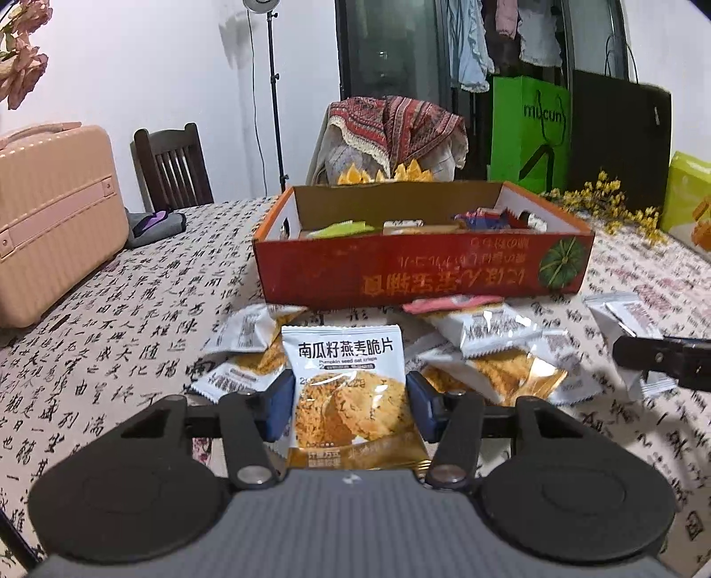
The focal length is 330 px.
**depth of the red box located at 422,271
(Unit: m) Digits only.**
0.278

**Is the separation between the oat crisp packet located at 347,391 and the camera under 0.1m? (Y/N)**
N

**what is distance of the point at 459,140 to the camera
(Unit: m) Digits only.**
1.228

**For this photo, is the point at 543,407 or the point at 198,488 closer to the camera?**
point at 198,488

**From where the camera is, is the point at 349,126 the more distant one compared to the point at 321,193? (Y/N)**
Y

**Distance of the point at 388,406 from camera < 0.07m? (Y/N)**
N

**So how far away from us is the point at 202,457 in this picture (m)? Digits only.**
0.164

